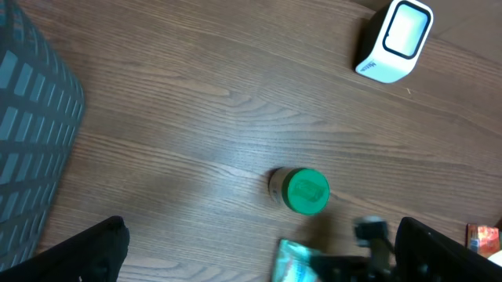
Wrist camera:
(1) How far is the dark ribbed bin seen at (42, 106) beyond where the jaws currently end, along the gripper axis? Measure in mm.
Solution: 170 mm
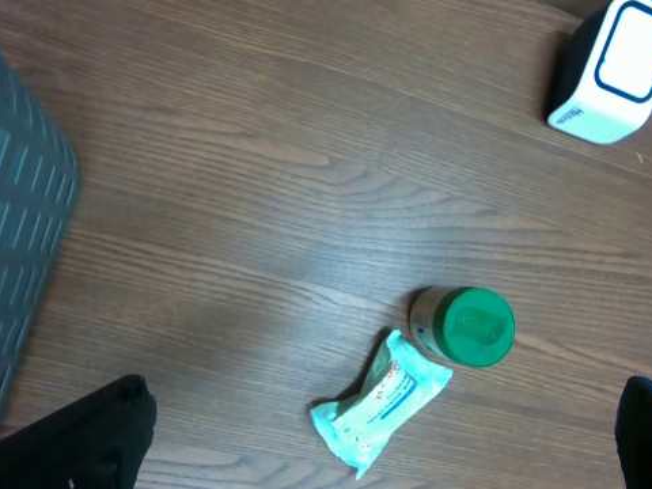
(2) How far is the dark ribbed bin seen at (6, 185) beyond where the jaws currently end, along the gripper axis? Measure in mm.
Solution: 170 mm
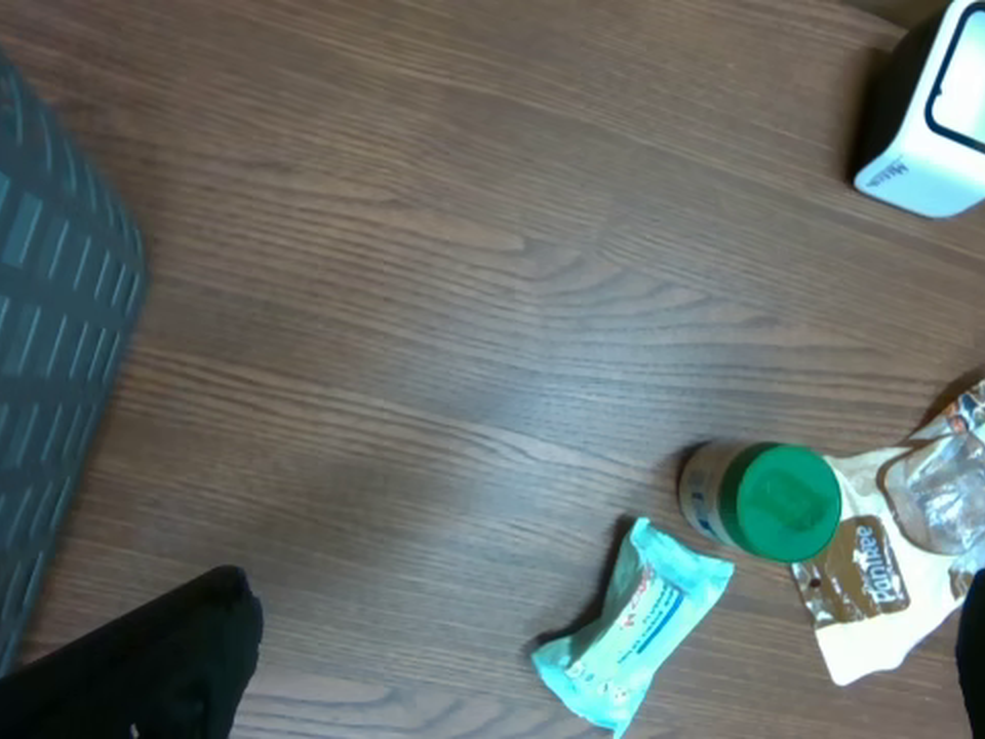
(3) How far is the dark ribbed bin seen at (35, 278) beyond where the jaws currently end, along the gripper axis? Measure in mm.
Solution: 169 mm
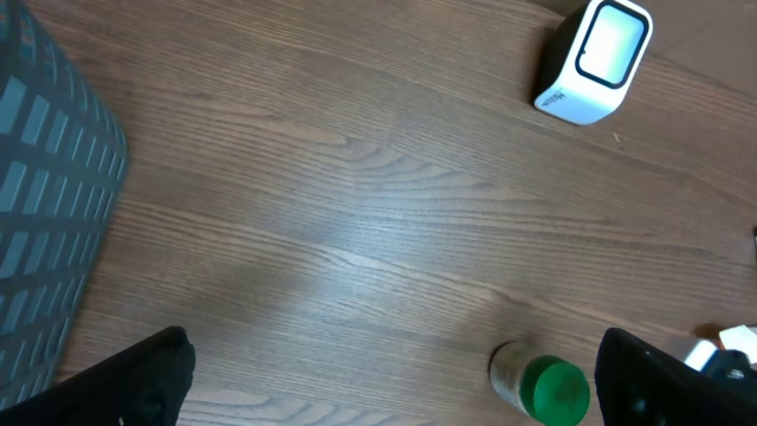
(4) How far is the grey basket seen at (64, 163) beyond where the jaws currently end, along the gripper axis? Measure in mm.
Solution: 155 mm
